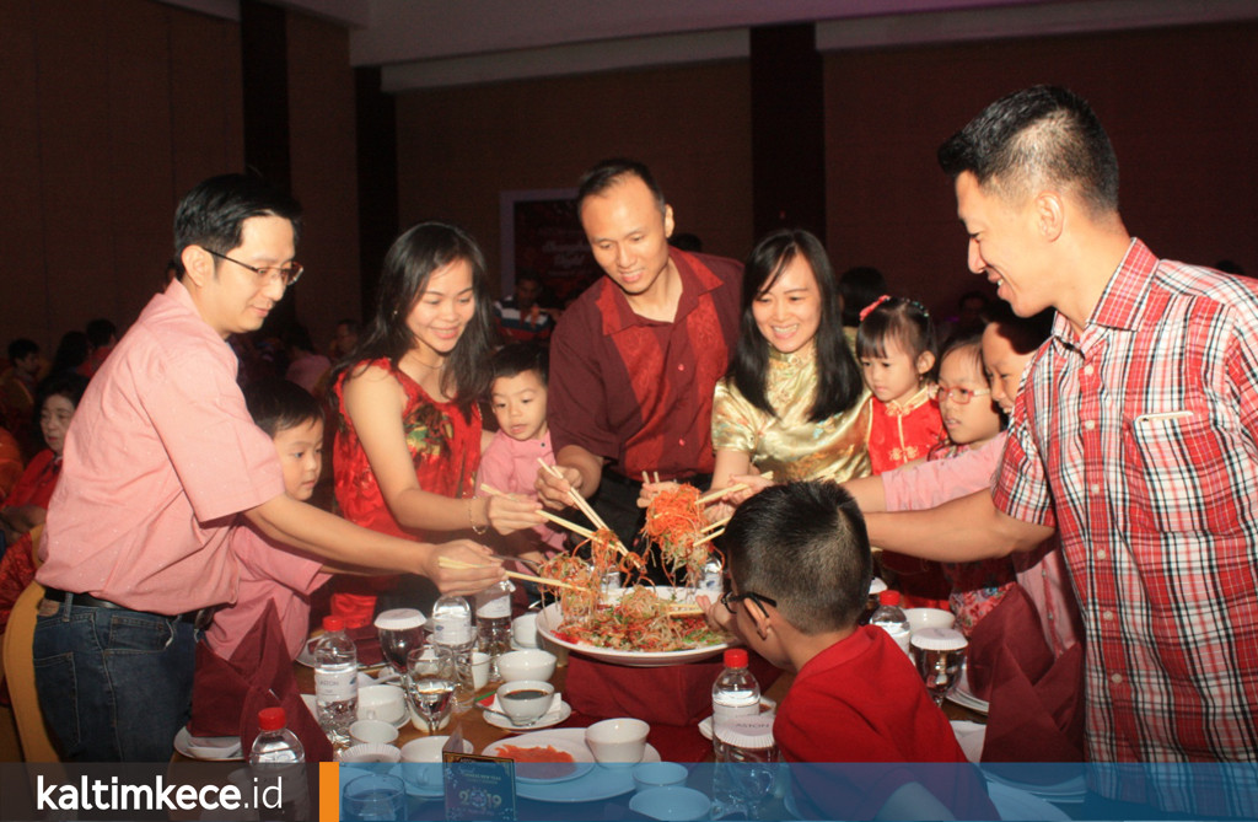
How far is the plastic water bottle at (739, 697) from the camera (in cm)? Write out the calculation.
Edges: (741, 648), (719, 759)
Physical size: about 18.6 cm
Apparent size = sqrt((741 - 719)^2 + (759 - 648)^2) = 113 px
Focal length: about 990 px
Distance = focal length * physical size / apparent size = 990 * 18.6 / 113 = 163.0 cm
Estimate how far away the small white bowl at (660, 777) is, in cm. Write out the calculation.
Edges: (633, 777), (688, 770)
Physical size: about 8.5 cm
Apparent size = sqrt((688 - 633)^2 + (777 - 770)^2) = 55 px
Distance = focal length * physical size / apparent size = 990 * 8.5 / 55 = 153.0 cm
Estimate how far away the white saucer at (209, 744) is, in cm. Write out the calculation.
Edges: (174, 741), (243, 754)
Physical size: about 12.1 cm
Apparent size = sqrt((243 - 174)^2 + (754 - 741)^2) = 70 px
Distance = focal length * physical size / apparent size = 990 * 12.1 / 70 = 171.1 cm
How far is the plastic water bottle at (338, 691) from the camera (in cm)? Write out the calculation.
Edges: (336, 617), (336, 750)
Physical size: about 24.0 cm
Apparent size = 750 - 617 = 133 px
Distance = focal length * physical size / apparent size = 990 * 24.0 / 133 = 178.6 cm
